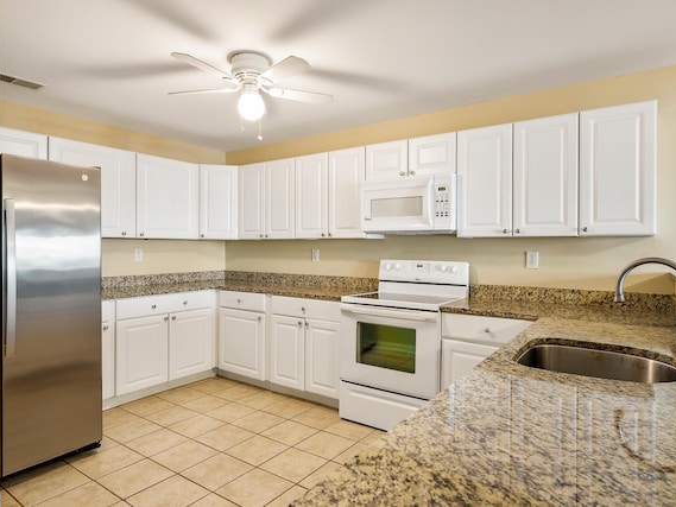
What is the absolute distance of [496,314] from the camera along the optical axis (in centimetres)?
244

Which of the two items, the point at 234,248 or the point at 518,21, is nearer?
the point at 518,21

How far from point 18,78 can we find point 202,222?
5.86 ft

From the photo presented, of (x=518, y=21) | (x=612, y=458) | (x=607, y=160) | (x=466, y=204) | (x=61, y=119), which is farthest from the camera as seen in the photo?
(x=61, y=119)

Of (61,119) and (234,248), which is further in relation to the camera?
(234,248)

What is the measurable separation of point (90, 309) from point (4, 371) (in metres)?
0.51

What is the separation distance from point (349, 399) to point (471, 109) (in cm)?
238

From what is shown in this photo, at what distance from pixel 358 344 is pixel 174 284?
2.14 m

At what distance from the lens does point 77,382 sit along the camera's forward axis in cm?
249

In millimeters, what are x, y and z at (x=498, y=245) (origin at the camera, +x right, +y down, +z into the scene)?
(1190, -61, 3032)

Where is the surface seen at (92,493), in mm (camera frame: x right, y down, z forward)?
(-1282, 1251, 2140)

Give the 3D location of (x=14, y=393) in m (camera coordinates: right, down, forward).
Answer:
(-1.74, 0.76, 2.22)

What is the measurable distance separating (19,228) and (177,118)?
1699 millimetres

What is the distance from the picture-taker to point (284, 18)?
78.8 inches

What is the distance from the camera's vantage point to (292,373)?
11.3 feet

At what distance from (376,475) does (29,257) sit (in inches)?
93.5

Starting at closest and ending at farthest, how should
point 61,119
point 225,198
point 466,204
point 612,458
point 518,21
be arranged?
1. point 612,458
2. point 518,21
3. point 466,204
4. point 61,119
5. point 225,198

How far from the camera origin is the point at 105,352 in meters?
3.15

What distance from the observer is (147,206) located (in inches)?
144

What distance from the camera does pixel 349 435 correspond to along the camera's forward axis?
2818 mm

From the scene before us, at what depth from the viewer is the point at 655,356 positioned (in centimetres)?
142

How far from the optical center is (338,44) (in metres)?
2.25

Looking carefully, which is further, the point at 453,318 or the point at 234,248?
the point at 234,248
